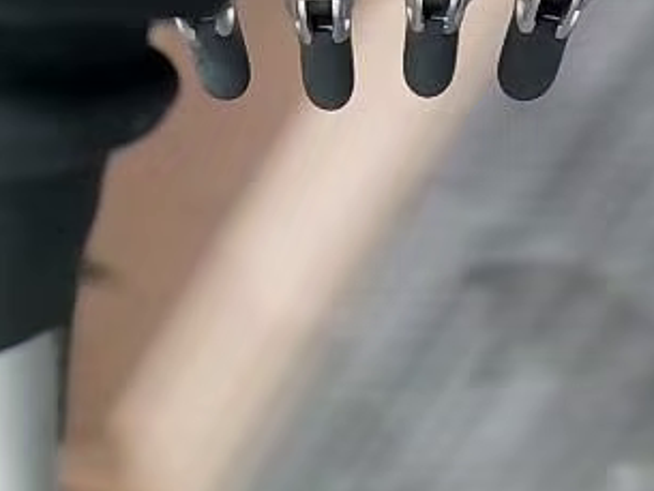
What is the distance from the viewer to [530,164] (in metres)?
0.674

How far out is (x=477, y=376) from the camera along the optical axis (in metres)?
0.668

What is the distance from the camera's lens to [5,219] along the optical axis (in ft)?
0.176

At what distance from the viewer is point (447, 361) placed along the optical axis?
68.3 centimetres

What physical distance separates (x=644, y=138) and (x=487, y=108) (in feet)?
0.485

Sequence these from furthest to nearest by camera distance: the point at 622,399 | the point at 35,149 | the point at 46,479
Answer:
the point at 622,399, the point at 46,479, the point at 35,149

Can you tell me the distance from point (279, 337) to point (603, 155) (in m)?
0.362

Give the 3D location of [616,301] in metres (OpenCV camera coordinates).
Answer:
(0.261, 0.051, 0.626)

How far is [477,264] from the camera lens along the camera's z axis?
68.3 centimetres

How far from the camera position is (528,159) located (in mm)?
676

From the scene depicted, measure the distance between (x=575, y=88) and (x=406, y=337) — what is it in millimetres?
295

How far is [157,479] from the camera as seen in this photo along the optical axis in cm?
74.9

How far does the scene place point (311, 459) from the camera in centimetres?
73.2

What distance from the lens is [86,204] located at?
6.0 centimetres

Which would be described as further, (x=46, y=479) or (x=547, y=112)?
(x=547, y=112)

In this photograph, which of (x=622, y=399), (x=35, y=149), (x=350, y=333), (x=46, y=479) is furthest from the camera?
(x=350, y=333)

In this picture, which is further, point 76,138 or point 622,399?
point 622,399

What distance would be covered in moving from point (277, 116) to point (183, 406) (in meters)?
0.338

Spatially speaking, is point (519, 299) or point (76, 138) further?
point (519, 299)

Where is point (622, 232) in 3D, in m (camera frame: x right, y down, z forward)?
(0.268, -0.012, 0.630)

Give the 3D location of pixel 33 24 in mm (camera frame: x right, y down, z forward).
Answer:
(-20, -15, 46)

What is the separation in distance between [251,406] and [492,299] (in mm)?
272

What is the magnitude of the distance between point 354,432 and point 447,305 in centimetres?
16.6
